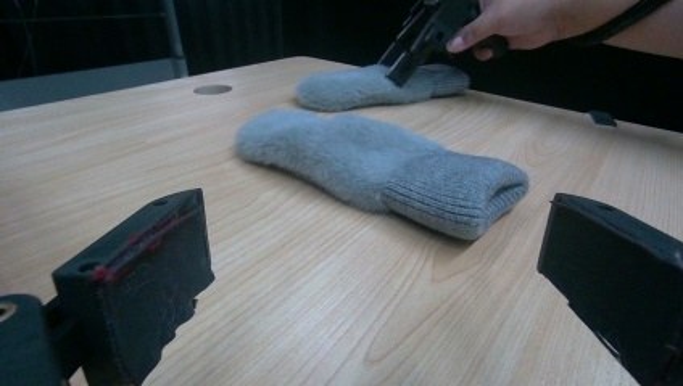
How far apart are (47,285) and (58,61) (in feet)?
4.669

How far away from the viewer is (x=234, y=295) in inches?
6.65

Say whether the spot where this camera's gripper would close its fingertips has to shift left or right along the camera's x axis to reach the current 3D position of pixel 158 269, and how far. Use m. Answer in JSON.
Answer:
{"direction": "left", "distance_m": 0.047}

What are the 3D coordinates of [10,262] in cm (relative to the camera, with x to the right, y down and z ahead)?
(-17.5, 3.7, 18.3)

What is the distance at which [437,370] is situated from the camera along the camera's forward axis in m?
0.138

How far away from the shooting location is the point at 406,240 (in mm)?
208

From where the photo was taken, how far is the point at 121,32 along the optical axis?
4.198ft

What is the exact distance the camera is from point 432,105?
0.435 meters

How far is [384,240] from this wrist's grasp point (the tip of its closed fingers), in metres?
0.098

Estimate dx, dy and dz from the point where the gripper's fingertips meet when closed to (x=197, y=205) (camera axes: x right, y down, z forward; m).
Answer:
(-0.045, -0.005, -0.027)

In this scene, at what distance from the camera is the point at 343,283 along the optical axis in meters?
0.178

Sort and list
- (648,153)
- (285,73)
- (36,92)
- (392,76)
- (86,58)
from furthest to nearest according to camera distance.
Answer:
1. (86,58)
2. (36,92)
3. (285,73)
4. (392,76)
5. (648,153)

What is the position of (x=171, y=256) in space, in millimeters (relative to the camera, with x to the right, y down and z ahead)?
(-37, 14, 75)

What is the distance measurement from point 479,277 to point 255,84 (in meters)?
0.425

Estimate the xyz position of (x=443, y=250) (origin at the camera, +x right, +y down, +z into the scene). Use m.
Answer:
(0.059, 0.033, 0.201)

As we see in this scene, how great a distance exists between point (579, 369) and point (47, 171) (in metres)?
0.361

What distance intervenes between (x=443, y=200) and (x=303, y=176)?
105mm

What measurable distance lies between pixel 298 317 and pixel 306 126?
0.483ft

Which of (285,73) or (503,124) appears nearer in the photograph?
(503,124)

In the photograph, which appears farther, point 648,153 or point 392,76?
point 392,76

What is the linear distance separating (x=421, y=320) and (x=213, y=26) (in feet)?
5.412

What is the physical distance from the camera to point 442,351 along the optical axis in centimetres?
14.6

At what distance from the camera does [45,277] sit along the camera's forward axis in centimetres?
17.5

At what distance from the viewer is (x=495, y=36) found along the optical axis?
15.82 inches

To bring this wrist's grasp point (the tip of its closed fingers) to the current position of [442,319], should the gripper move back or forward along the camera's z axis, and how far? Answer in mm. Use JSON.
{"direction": "forward", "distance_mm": 46}

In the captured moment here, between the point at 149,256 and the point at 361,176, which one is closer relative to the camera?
the point at 149,256

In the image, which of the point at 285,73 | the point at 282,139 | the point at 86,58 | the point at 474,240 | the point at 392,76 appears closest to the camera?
the point at 474,240
